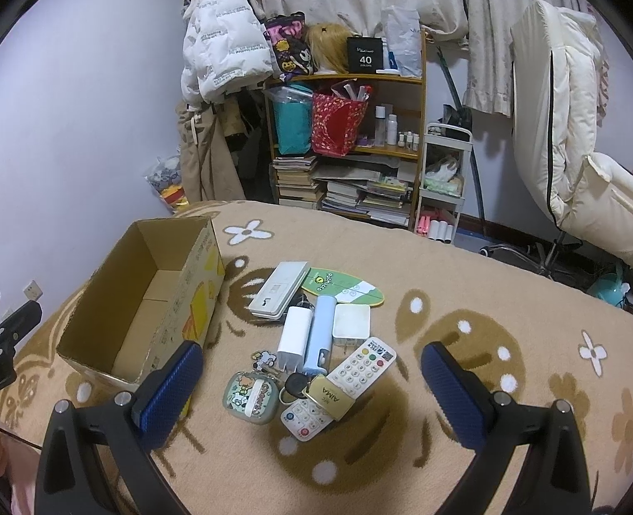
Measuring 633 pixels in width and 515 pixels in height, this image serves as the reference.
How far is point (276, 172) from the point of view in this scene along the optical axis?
1194 mm

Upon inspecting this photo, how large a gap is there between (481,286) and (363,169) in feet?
2.893

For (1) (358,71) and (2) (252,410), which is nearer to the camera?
(2) (252,410)

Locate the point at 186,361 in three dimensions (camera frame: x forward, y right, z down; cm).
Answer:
(8.4, -5.0, 4.0)

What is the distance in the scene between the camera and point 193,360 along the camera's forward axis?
0.296 feet

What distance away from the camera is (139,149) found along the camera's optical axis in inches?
40.09

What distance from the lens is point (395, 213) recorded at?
114.6 cm

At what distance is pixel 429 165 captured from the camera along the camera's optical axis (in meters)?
0.979

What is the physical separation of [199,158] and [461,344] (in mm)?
1240

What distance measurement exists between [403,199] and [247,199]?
79.0 cm

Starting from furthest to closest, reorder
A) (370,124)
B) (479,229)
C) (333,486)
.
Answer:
(479,229) → (370,124) → (333,486)

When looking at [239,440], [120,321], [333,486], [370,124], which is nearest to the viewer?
[333,486]

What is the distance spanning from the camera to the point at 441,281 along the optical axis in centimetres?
37.9

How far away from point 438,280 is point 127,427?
0.419 meters

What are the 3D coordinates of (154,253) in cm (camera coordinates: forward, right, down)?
(37.6, -27.5, -0.9)

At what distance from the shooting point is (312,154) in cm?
113.2

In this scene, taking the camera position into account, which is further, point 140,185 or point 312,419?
point 140,185

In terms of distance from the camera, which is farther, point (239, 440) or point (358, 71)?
point (358, 71)

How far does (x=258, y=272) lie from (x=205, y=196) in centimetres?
98.8

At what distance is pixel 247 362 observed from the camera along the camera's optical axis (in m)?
0.287

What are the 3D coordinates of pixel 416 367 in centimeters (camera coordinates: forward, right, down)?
(27.1, 12.0, 13.0)

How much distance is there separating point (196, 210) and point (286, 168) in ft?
2.019

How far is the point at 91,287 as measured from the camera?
238 mm
